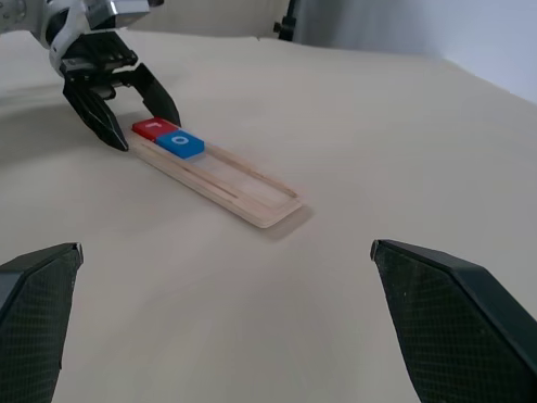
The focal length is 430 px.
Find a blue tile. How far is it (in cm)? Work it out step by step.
Location: (177, 142)
Opposite edges: (163, 135), (199, 152)
Apparent span = √((199 − 163)² + (152 − 135)²) = 40 px
Actual span ≈ 3.5 cm
Depth = focal length × actual span ÷ apparent span = 430 × 3.5 ÷ 40 = 37.6 cm
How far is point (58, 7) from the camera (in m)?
0.372
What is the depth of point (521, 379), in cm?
5.8
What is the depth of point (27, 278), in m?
0.073
